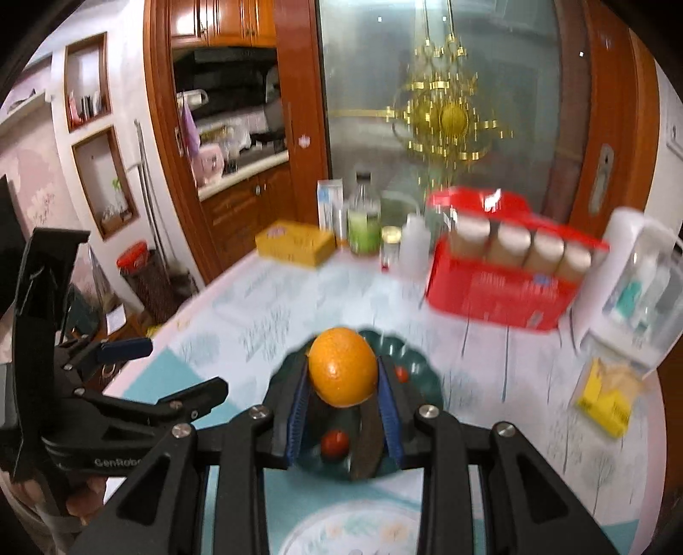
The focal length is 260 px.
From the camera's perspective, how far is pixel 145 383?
360mm

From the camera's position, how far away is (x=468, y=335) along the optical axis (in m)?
0.417

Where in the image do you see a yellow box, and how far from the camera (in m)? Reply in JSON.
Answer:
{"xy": [295, 247], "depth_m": 0.572}

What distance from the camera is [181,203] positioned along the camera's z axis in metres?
1.000

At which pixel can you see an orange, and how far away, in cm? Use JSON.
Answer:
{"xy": [342, 370], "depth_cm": 10.3}

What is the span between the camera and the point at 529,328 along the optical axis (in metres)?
0.401

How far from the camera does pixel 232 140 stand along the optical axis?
1.267 meters

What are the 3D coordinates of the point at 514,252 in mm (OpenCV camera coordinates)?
(249, -59, 315)

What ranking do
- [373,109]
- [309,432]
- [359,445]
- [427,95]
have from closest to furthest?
[359,445], [309,432], [427,95], [373,109]

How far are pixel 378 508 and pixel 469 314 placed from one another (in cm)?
34.9

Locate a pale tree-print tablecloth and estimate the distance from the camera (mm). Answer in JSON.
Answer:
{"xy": [273, 316], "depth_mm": 479}

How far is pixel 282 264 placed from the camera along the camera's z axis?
23.88 inches

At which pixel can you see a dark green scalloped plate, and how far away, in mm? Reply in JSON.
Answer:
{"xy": [421, 375], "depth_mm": 350}

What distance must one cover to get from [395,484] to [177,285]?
149.9 cm

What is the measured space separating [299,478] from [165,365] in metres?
0.320

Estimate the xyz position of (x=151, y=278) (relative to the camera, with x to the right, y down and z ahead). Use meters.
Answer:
(-0.986, -0.081, 1.082)

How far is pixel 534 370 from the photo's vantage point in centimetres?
34.4

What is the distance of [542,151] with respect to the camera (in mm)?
356

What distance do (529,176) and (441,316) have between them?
14.36 inches

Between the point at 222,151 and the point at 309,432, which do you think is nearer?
the point at 309,432

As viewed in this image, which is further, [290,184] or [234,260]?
[290,184]
